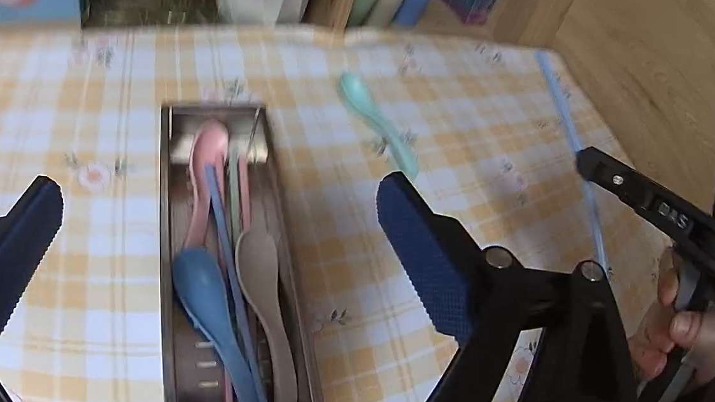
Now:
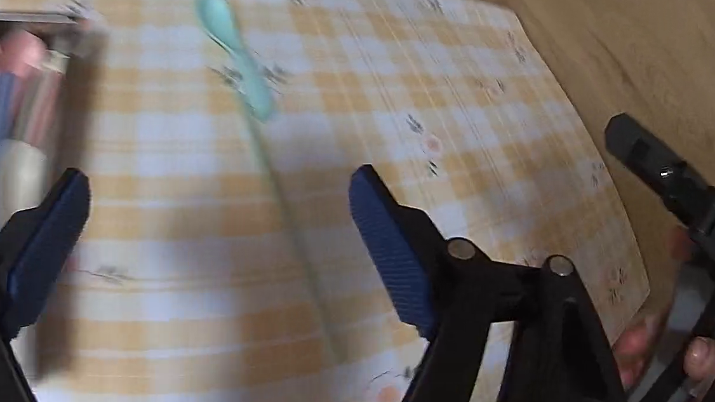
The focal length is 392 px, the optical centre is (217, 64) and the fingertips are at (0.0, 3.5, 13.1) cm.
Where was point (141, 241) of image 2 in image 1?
[355, 288]
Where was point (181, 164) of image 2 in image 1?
[367, 223]
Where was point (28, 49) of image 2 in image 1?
[220, 140]
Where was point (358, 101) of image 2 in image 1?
[467, 153]
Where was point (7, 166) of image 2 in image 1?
[243, 252]
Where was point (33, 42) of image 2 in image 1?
[223, 132]
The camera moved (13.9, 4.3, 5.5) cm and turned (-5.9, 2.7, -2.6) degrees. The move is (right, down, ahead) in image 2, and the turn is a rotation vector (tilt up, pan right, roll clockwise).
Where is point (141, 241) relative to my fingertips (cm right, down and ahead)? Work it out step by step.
In image 1: (355, 288)
Lens distortion: too large to triangulate
Estimated depth ≈ 23.2 cm
Right of the camera ≈ -4.9 cm
Down from the camera ≈ 11.5 cm
Offset = (right, down, depth) - fingertips = (-4.9, 11.5, 23.2) - (0.0, 3.5, 13.1) = (-4.9, 8.0, 10.1) cm
If I closed now, would that point be between the fingertips? no
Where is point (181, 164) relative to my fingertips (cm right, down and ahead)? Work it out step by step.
In image 1: (367, 223)
Lens distortion: too large to triangulate
Estimated depth ≈ 27.8 cm
Right of the camera ≈ -2.6 cm
Down from the camera ≈ 7.3 cm
Offset = (right, down, depth) - fingertips = (-2.6, 7.3, 27.8) - (0.0, 3.5, 13.1) = (-2.6, 3.8, 14.7) cm
If I closed now, would that point be between the fingertips? no
